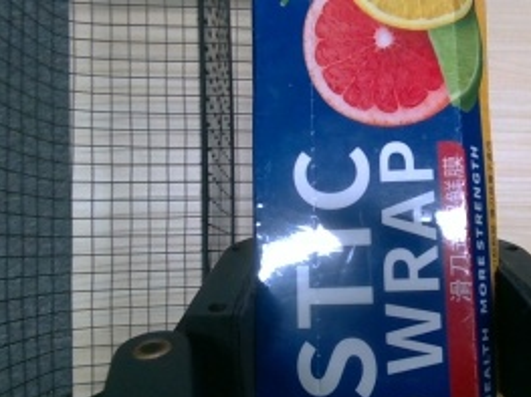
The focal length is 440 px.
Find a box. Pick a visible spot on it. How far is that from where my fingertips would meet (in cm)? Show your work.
Where the fingertips would meet: at (366, 271), depth: about 11.4 cm
Box: at (370, 202), depth: about 8.3 cm
Forward = object depth - fingertip depth = 8.3 - 11.4 = -3.1 cm
Right of the fingertips: about -0.2 cm
Down from the fingertips: about -1.5 cm
Total distance = sqrt(forward^2 + right^2 + down^2) = sqrt((-3.1)^2 + (-0.2)^2 + (-1.5)^2) = 3.4 cm
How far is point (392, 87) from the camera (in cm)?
8.6
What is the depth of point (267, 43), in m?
0.087
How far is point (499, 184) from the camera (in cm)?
38.5
